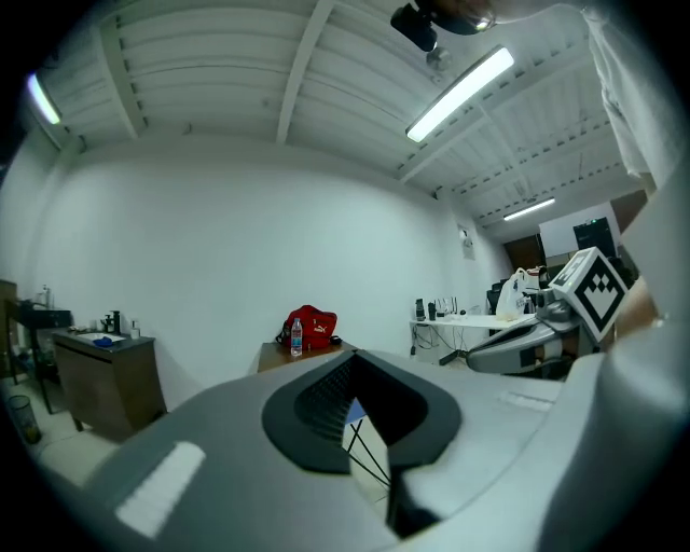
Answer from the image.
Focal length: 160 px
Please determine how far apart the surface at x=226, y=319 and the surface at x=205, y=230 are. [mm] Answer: Roughly 722 mm in a straight line.
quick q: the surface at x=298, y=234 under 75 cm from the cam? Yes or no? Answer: no
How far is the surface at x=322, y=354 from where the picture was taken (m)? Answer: Around 0.917 m.
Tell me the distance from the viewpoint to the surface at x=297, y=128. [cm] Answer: 139.1 cm from the camera.
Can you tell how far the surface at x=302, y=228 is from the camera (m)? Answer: About 1.381 m.
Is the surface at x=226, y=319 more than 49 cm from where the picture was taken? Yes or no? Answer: yes
